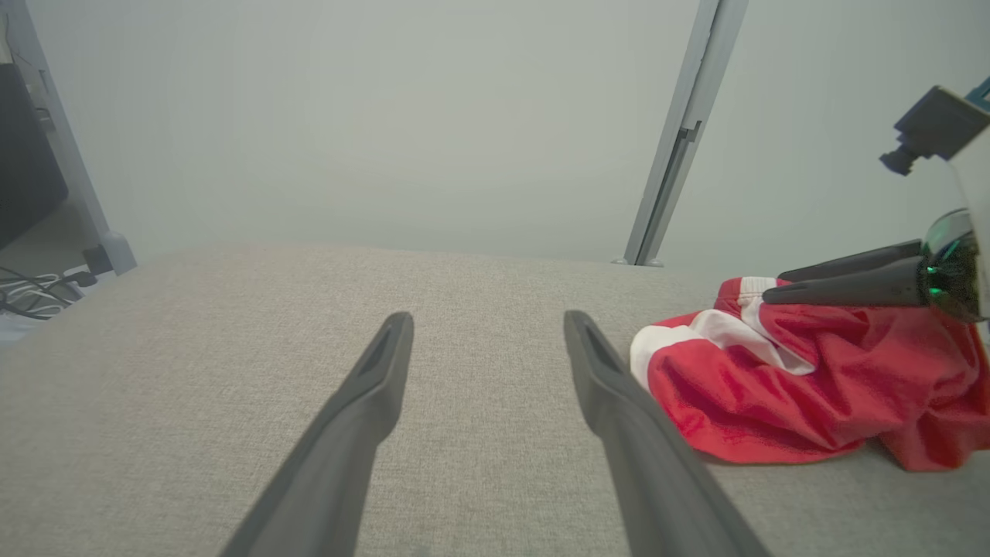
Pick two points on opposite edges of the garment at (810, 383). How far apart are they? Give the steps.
True span ≈ 9.2 cm
Opposite edges: (807, 462), (814, 307)
Span in pixels = sqrt((814 - 807)^2 + (462 - 307)^2) = 155 px
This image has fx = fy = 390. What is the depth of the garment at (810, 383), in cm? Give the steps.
Depth = focal length * true span / span in pixels = 390 * 9.2 / 155 = 23.1 cm
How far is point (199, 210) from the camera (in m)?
0.65
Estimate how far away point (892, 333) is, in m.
0.20
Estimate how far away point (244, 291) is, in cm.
31.7
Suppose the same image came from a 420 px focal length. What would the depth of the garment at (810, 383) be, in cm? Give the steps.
Depth = focal length * true span / span in pixels = 420 * 9.2 / 155 = 24.9 cm
